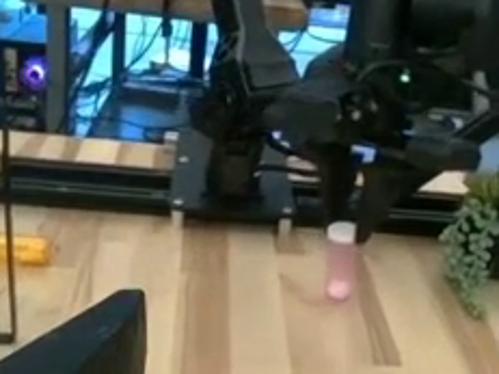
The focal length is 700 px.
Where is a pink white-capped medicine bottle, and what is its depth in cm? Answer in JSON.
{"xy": [342, 236], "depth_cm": 58.5}
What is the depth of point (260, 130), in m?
0.683
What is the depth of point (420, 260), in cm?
68.8
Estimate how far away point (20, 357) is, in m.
0.079
